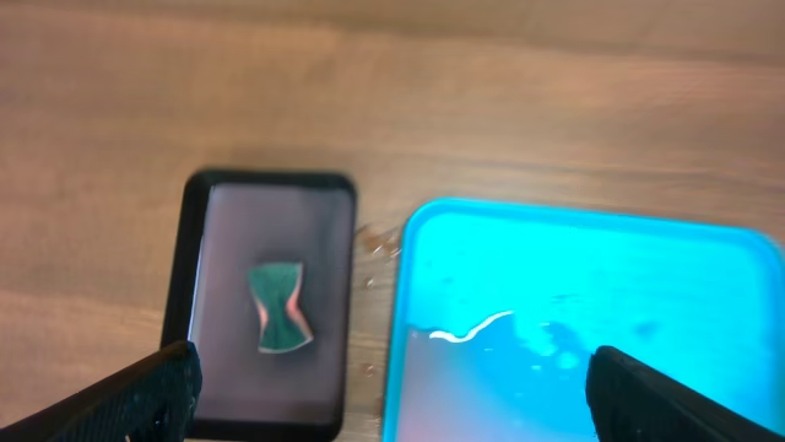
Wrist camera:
Q: Under 0.2 meters from my fingertips to the turquoise tray at x=535, y=283?
A: No
